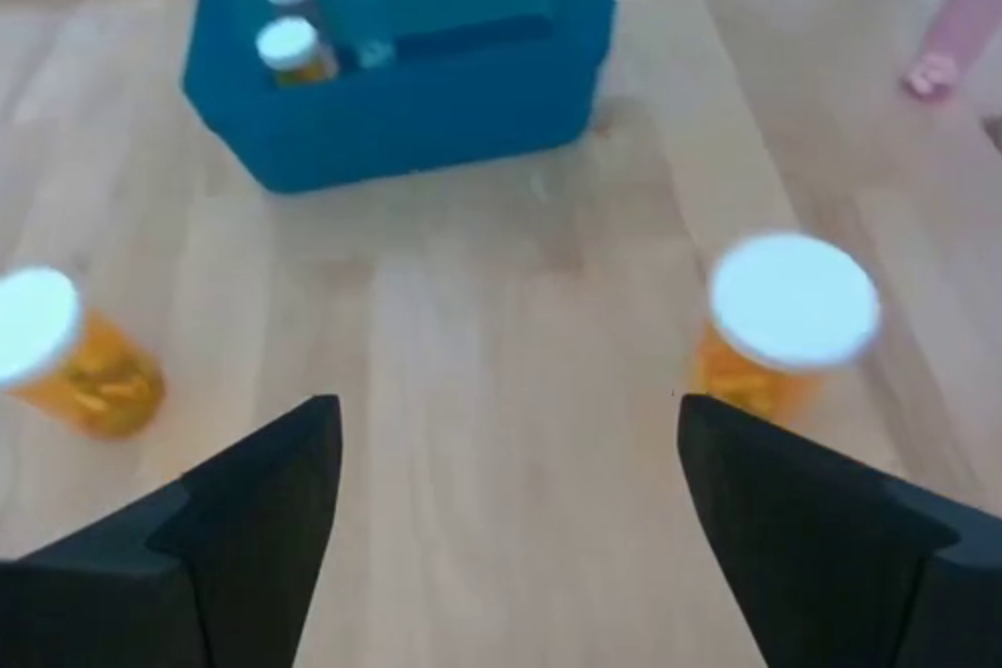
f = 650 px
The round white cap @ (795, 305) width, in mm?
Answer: roughly 46 mm
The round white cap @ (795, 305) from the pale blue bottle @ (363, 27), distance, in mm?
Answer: roughly 257 mm
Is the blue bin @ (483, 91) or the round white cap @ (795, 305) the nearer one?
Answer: the round white cap
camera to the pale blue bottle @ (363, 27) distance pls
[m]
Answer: roughly 0.338 m
